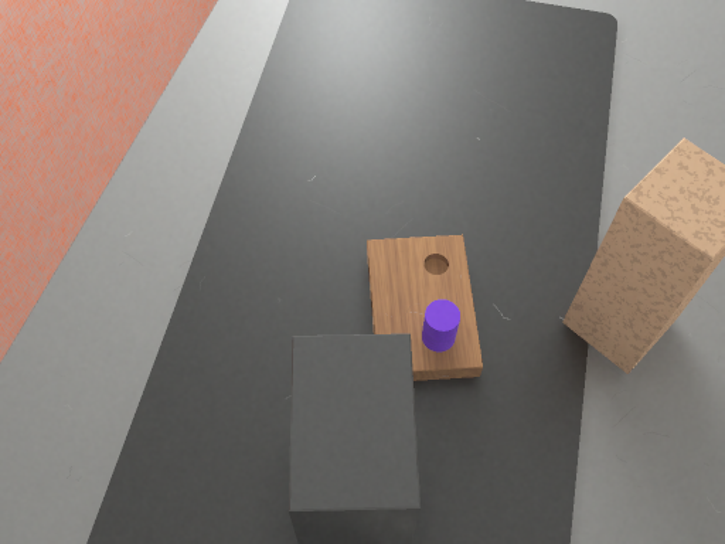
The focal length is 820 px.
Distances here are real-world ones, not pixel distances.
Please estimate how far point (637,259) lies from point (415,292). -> 14 centimeters
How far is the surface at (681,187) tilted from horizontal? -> 0 deg
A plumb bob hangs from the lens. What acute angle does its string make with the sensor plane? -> 60 deg
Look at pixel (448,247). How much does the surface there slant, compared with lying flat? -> 1 deg
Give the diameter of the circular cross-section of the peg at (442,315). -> 2 centimeters
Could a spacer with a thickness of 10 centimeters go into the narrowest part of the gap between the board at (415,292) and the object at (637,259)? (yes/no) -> No
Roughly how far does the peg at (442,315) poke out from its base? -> 3 centimeters
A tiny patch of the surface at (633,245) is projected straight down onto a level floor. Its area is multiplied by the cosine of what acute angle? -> 90 deg
